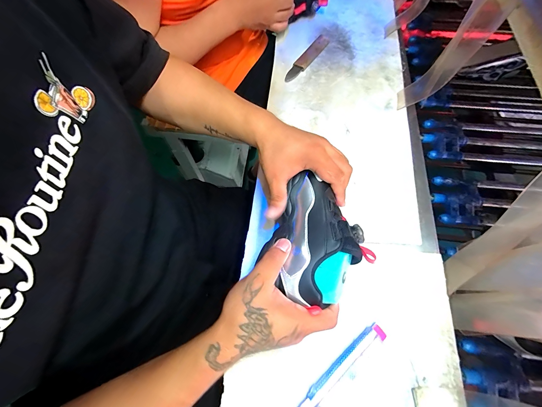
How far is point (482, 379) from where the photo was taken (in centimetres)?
35.0

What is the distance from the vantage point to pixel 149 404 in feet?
0.800

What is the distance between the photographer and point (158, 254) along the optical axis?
1.129ft

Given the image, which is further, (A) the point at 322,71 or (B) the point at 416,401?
(A) the point at 322,71

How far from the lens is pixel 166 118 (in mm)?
392

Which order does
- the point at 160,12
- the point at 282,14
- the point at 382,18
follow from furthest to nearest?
the point at 382,18 → the point at 282,14 → the point at 160,12

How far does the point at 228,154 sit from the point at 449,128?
0.819 meters

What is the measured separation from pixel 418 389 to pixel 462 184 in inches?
14.44

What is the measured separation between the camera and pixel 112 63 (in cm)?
28.9

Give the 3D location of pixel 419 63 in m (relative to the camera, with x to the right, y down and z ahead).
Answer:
(0.373, -0.351, 0.630)

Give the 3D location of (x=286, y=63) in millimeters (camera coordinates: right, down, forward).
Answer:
(34, -317, 568)

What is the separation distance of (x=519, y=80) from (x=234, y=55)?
0.703 meters

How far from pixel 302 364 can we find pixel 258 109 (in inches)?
13.90

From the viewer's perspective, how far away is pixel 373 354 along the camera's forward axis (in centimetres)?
32.1

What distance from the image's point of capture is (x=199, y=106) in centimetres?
36.4

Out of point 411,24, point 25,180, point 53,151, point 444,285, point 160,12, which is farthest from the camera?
point 411,24

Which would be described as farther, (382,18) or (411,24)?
(411,24)

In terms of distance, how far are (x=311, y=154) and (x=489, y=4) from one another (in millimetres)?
338

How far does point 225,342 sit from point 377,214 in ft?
0.993

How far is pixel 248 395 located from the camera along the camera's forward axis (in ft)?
1.046

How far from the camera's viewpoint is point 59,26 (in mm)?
228

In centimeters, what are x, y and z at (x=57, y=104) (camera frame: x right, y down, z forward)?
(-19.1, -8.8, 22.5)

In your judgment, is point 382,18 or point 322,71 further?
point 382,18
